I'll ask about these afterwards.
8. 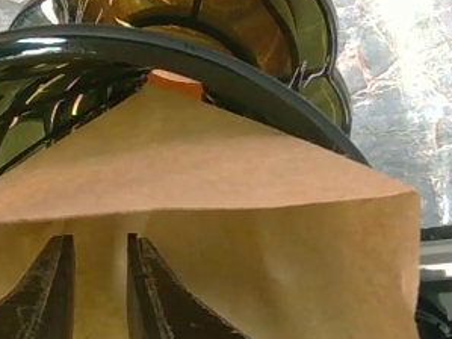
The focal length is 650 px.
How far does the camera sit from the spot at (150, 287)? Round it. 0.11 m
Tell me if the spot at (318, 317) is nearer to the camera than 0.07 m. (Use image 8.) no
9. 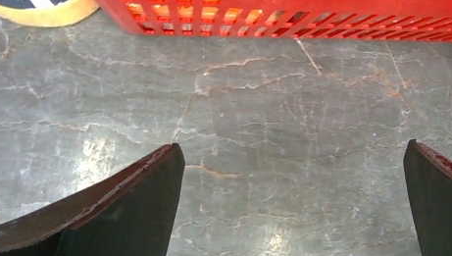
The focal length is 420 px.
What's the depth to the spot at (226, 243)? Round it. 0.36 m
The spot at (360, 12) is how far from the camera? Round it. 0.27 m
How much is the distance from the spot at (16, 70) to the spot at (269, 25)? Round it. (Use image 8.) 0.08 m
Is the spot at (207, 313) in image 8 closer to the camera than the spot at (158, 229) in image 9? yes
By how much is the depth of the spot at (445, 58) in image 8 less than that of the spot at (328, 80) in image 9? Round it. 0.06 m
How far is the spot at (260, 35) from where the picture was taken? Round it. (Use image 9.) 0.36 m
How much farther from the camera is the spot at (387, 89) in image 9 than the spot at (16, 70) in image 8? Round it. 0.27 m
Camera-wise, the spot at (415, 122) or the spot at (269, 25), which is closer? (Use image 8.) the spot at (269, 25)
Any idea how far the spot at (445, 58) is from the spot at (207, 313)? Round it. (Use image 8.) 0.25 m
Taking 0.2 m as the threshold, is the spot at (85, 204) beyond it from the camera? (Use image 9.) no
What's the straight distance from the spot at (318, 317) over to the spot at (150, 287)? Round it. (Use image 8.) 0.04 m
